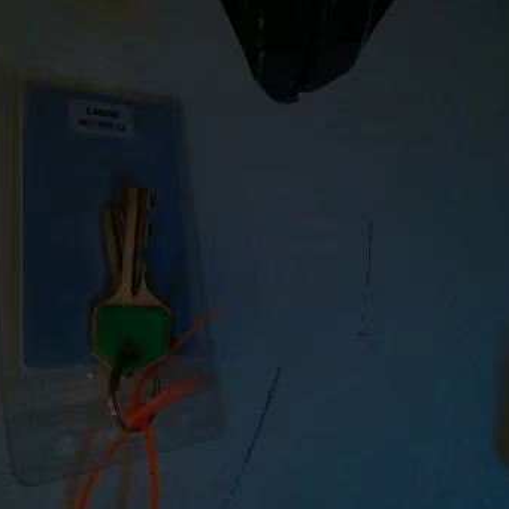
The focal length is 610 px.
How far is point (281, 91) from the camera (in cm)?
9.8
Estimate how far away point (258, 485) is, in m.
0.18
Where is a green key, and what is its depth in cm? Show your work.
Pixel: (130, 329)
Edge pixels: (131, 188), (131, 375)
Size in the image = 375 - 188 = 187 px
True size ≈ 5.4 cm
Distance = focal length × true size / size in the image = 610 × 5.4 / 187 = 17.6 cm
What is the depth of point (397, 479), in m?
0.20
